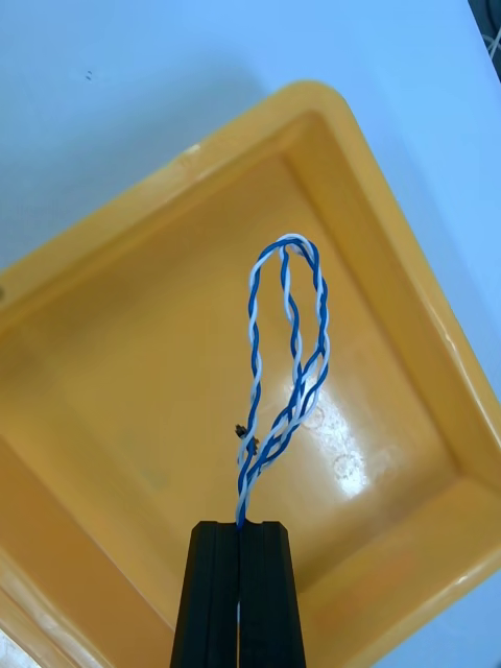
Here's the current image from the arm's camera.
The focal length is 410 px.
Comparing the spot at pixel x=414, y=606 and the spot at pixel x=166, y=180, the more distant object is the spot at pixel x=414, y=606.
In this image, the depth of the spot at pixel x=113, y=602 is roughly 28.0 cm.
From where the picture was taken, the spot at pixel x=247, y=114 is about 21.1 cm away.
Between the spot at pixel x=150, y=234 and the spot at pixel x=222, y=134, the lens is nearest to the spot at pixel x=222, y=134.
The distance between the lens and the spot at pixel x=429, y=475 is 34.3 cm.
